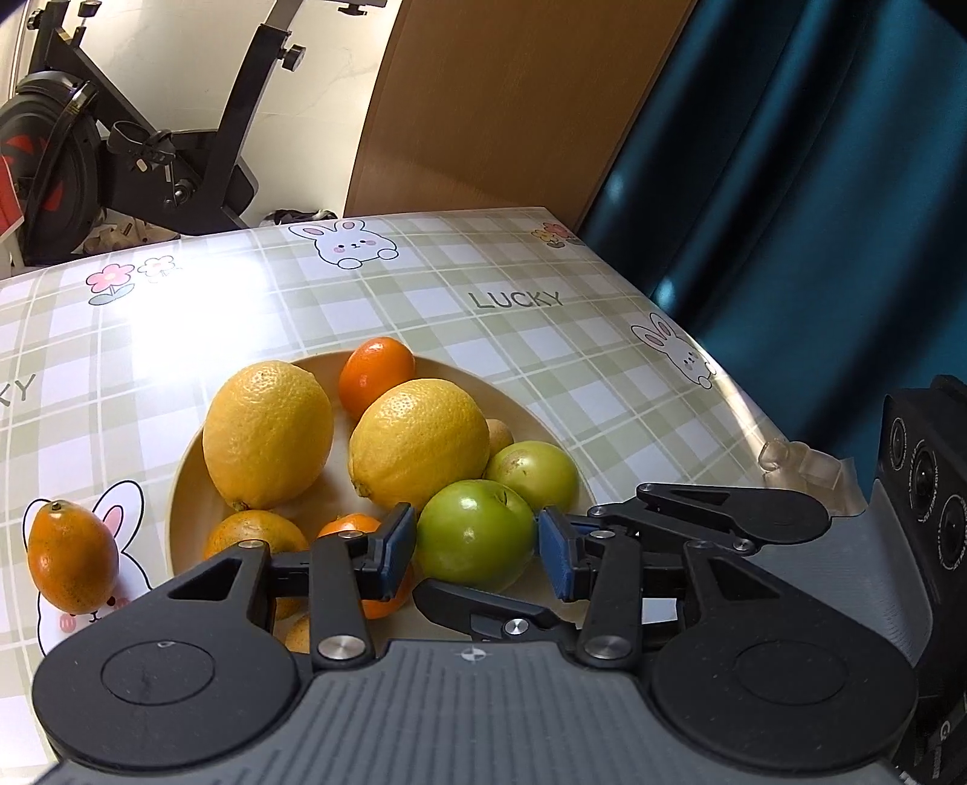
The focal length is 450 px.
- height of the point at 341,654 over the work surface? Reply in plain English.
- It's 11.9 centimetres up.
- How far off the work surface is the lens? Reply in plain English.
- It's 18.9 centimetres up.
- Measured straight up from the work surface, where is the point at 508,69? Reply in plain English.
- Its height is 16.0 centimetres.
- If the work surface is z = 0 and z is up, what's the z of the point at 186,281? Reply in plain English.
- It's 0.0 centimetres up.
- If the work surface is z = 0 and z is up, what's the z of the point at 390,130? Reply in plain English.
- It's 4.9 centimetres up.
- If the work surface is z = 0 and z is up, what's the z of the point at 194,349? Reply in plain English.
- It's 0.0 centimetres up.
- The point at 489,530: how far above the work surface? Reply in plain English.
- Its height is 6.4 centimetres.
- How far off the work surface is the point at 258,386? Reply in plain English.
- It's 5.7 centimetres up.
